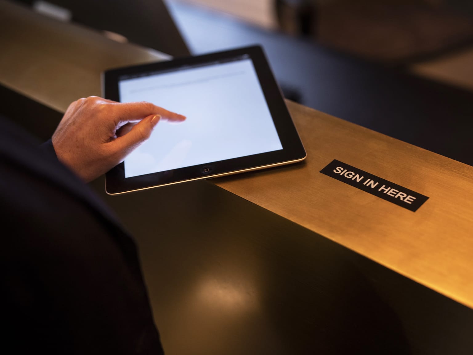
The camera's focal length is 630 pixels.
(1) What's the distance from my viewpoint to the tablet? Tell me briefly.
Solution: The tablet appears at a camera distance of 60.5 centimetres.
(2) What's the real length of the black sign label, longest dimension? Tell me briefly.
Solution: Lengthwise, the black sign label comes in at around 9.0 centimetres.
